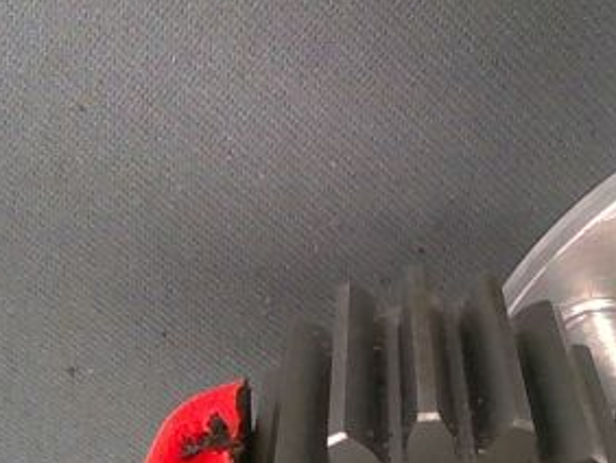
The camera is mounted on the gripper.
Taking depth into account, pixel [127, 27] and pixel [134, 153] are 2 centimeters apart.
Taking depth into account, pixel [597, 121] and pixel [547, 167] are 1 centimeter apart.
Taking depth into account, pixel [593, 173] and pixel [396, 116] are 3 centimeters apart.
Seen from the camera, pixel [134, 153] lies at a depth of 13 centimeters.
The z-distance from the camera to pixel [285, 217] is 14 centimeters.
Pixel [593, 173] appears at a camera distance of 13 centimeters.
